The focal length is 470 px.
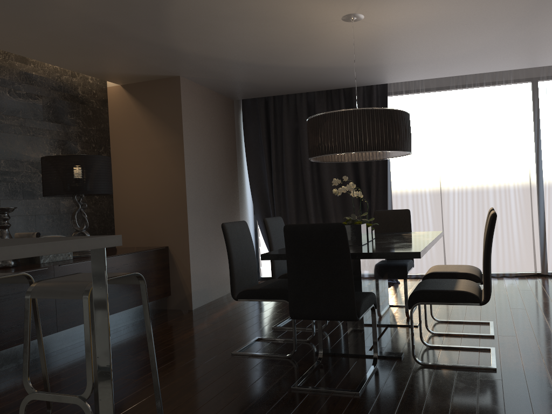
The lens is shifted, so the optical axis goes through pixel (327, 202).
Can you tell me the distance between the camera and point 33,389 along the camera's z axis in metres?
2.01

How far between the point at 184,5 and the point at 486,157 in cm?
420

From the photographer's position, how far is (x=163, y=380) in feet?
9.88

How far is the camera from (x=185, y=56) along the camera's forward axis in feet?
14.5

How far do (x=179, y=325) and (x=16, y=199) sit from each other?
1844mm

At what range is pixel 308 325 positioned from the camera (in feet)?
13.7

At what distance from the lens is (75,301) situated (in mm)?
3952

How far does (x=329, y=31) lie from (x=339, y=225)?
2072mm

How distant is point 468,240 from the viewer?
242 inches

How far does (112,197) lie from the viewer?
535 centimetres

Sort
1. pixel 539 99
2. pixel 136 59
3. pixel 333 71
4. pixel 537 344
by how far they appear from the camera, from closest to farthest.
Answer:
pixel 537 344, pixel 136 59, pixel 333 71, pixel 539 99

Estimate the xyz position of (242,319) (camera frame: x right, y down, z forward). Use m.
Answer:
(-0.81, 1.12, 4.50)

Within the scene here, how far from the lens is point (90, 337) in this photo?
75.8 inches

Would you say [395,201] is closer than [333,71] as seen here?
No

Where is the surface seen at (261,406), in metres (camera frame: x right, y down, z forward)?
(-0.36, 1.10, 2.56)

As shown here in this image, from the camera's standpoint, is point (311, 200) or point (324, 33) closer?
point (324, 33)

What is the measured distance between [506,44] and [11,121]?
4.63 meters

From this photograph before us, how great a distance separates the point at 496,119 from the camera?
606cm

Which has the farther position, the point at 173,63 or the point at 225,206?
the point at 225,206

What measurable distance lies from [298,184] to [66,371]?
373 centimetres

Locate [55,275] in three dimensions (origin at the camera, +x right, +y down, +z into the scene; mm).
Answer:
(-2175, 586, 3786)

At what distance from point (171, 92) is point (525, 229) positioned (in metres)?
4.53

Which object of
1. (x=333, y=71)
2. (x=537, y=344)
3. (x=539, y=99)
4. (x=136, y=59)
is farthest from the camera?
(x=539, y=99)
